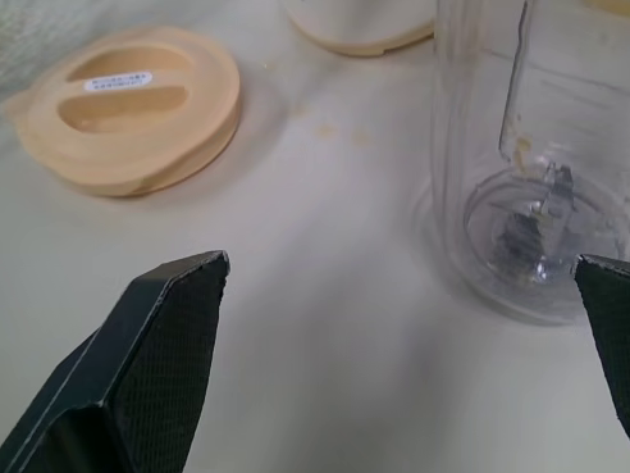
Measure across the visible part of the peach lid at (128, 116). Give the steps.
True size ≈ 12.2 cm
Edges: (49, 169), (227, 52)
Size in pixels = √((227 − 49)² + (169 − 52)²) = 213 px
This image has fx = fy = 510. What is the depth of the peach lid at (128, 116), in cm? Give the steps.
Depth = focal length × true size ÷ size in pixels = 510 × 12.2 ÷ 213 = 29.2 cm
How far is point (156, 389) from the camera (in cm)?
6.7
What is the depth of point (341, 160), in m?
0.266
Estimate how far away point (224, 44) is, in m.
0.329
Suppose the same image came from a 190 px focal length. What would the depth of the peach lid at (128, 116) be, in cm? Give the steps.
Depth = focal length × true size ÷ size in pixels = 190 × 12.2 ÷ 213 = 10.9 cm
